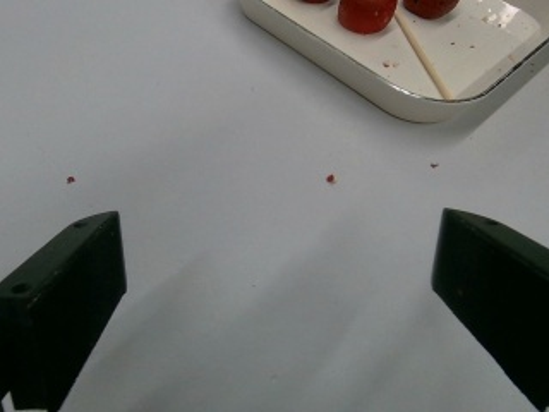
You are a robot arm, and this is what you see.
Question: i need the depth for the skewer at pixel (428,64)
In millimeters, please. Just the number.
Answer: 196

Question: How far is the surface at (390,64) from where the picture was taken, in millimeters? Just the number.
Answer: 193

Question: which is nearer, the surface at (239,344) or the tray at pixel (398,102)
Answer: surface at (239,344)

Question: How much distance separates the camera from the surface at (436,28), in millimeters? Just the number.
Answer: 215

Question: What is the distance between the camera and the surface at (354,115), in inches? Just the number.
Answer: 6.8

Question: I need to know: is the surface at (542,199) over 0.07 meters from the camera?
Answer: yes

